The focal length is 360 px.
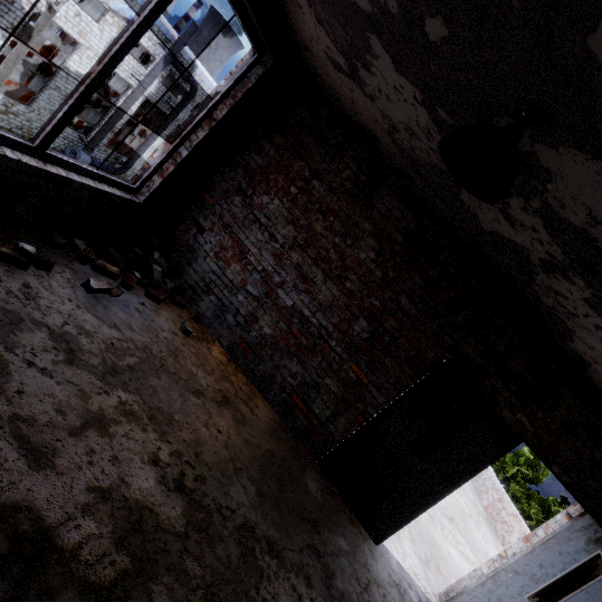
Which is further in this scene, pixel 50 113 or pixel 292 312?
pixel 50 113

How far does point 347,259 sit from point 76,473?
3.41 metres

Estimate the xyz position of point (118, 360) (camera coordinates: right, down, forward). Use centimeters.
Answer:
(-161, 52, 320)

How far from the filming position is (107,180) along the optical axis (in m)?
3.81

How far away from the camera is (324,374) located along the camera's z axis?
465cm

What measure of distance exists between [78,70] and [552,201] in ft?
95.0

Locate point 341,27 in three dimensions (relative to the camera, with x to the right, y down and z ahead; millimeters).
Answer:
(307, -2078, 2697)

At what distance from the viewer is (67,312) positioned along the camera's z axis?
123 inches

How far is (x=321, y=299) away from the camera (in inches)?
182

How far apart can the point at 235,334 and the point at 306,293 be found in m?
1.14

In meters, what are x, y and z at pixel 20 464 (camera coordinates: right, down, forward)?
(-1.56, 0.91, 2.03)

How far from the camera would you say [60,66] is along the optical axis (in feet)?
71.3

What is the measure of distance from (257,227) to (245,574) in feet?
12.0

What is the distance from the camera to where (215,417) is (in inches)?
146

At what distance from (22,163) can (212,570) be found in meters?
3.38

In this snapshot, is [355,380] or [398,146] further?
[355,380]

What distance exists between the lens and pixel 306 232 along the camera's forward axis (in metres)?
4.61

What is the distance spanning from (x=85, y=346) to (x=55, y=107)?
27.9 meters

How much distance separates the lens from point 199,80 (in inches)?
1162

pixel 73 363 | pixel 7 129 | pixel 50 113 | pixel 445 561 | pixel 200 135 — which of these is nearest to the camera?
pixel 73 363

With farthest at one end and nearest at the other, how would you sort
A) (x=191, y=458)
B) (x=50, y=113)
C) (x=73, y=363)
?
1. (x=50, y=113)
2. (x=191, y=458)
3. (x=73, y=363)

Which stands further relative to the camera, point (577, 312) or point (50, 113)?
point (50, 113)

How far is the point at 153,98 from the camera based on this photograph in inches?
1098
